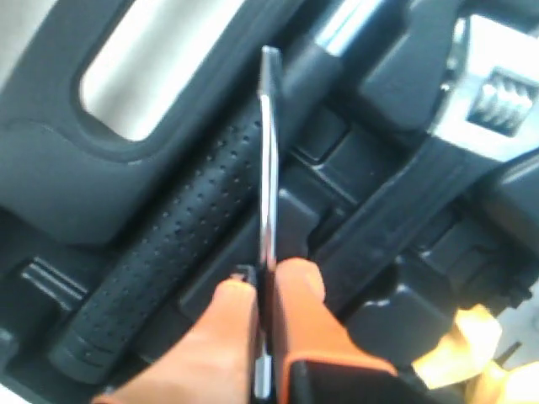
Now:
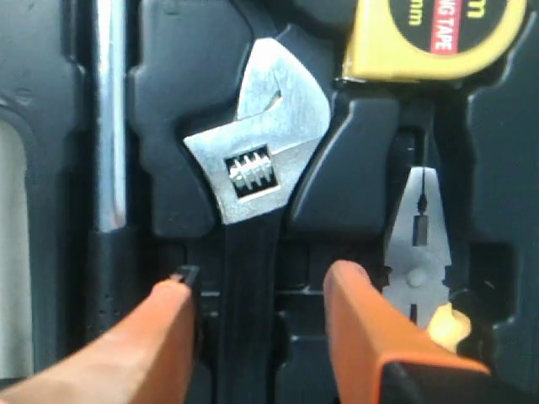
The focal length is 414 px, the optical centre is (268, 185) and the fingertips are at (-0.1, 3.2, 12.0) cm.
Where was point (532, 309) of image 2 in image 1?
out of view
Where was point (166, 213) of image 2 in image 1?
[389, 76]
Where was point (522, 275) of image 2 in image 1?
out of view
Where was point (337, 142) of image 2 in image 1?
out of view
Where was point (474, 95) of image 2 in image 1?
out of view
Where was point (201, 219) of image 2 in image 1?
[415, 109]
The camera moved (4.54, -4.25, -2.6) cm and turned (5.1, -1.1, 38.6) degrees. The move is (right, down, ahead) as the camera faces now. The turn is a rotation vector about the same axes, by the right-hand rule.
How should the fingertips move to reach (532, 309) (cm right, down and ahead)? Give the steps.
Match in image 1: out of view, so can't triangulate
Depth ~ 14.6 cm
Right of the camera = (x - centre x) * depth / focal length = (532 - 268) * 14.6 / 414 = 9.3 cm
Down from the camera = (y - centre y) * depth / focal length = (309 - 185) * 14.6 / 414 = 4.4 cm
Offset = (right, down, depth) - fingertips = (9.3, 4.4, 14.6) - (-0.1, 3.2, 12.0) = (9.4, 1.2, 2.6) cm
Between the fingers? no
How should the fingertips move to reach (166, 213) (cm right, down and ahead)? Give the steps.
Match in image 1: (389, 76)
Lens distortion: small
Corrected for the turn = (389, 76) rotated by (-5.1, 1.1, -38.6) degrees = (313, 59)
Shift in y = 59 - 213 = -154 px
Pixels from centre = 59 - 185 = -126 px
Depth = (focal length * move down - pixels from centre * move ahead) / shift = (414 * (-4.25) - (-126) * (-2.6)) / (-154) = (-1759.5 - 327.6) / (-154) = -2087.1 / (-154) = 13.6 cm
Right of the camera = (x - centre x) * depth / focal length = (166 - 268) * 13.6 / 414 = -3.4 cm
Down from the camera = (y - centre y) * depth / focal length = (213 - 185) * 13.6 / 414 = 0.9 cm
Offset = (right, down, depth) - fingertips = (-3.4, 0.9, 13.6) - (-0.1, 3.2, 12.0) = (-3.3, -2.3, 1.6) cm
Between the fingers? no
